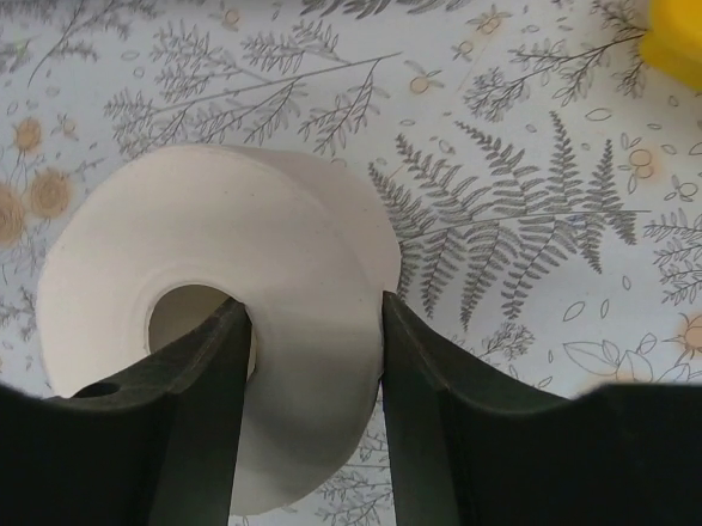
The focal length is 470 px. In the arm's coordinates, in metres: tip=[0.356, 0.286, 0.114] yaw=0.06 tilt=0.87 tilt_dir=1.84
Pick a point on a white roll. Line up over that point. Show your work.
White roll: at (278, 230)
Going straight down, the gripper lands at: (315, 304)
Gap right in the image ≈ -0.004 m
Gap up in the image ≈ 0.024 m
Image right, in the arm's axes = (cos(yaw), sin(yaw)) = (cos(0.06), sin(0.06)) = (0.998, 0.060)
Image up, in the arm's axes = (-sin(yaw), cos(yaw)) = (-0.060, 0.998)
Move = gap right * image right + gap up * image up = -0.004 * (0.998, 0.060) + 0.024 * (-0.060, 0.998) = (-0.005, 0.024) m
Goal = tip + move = (0.356, 0.286) + (-0.005, 0.024) = (0.351, 0.310) m
Length of the move = sqrt((-0.005)^2 + 0.024^2) = 0.025 m
Lined up to begin with (within 0.02 m)? 0.025 >= 0.02, so no
